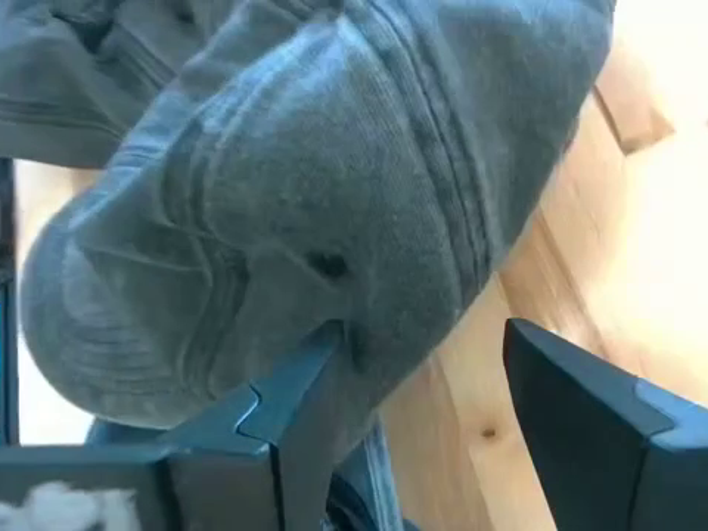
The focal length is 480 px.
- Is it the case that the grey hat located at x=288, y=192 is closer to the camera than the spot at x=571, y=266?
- yes
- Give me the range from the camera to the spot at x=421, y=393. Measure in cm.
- approx. 18.3cm
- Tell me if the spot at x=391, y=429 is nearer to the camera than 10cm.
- no
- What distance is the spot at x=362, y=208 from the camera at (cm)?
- approx. 10.1cm
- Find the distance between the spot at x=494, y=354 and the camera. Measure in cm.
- approx. 17.2cm
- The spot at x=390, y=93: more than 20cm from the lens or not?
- no
